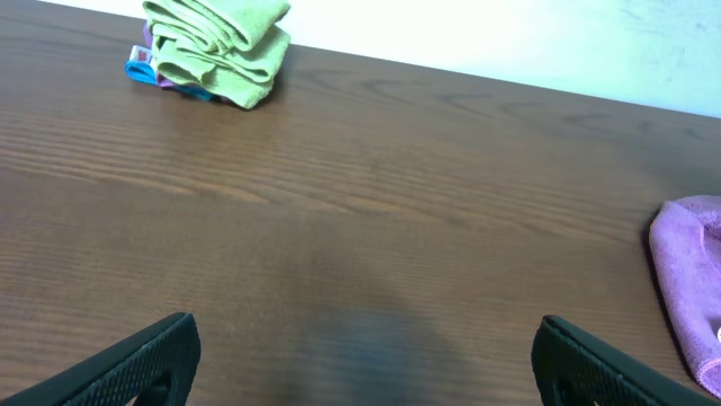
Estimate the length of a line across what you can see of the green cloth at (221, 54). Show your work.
True size ≈ 13.9 cm
Edges: (153, 54), (284, 54)
Size in pixels = 284 − 153 = 131 px
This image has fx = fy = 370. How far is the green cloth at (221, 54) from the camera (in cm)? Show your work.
Distance from the camera = focal length × true size / size in pixels = 370 × 13.9 / 131 = 39.3 cm
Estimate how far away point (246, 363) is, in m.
0.218
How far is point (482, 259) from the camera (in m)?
0.313
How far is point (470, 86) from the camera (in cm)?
57.3
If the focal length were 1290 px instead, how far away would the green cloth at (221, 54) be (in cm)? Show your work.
Distance from the camera = focal length × true size / size in pixels = 1290 × 13.9 / 131 = 136.9 cm
